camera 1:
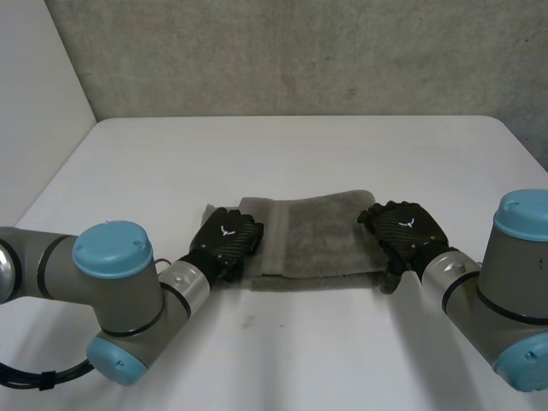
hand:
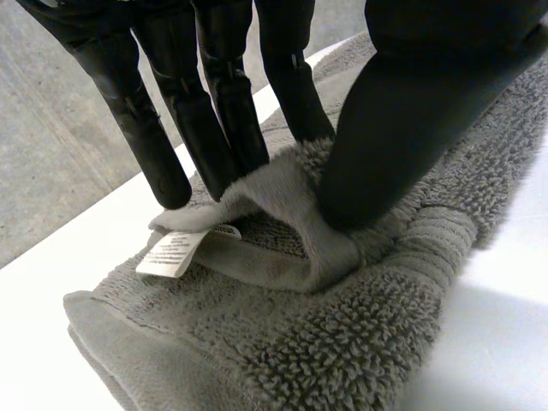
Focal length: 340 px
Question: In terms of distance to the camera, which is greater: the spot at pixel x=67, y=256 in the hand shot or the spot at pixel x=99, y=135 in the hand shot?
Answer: Probably the spot at pixel x=99, y=135 in the hand shot.

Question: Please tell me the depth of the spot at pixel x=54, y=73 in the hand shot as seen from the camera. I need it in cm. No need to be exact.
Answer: Roughly 54 cm.

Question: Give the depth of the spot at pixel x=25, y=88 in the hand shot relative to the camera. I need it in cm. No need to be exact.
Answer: 52 cm, roughly.

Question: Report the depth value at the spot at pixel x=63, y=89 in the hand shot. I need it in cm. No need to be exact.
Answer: Approximately 55 cm.

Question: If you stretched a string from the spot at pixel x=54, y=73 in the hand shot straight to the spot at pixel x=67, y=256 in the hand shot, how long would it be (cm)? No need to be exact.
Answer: Around 32 cm.

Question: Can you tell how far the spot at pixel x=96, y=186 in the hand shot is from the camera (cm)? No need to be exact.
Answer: Estimated at 59 cm.

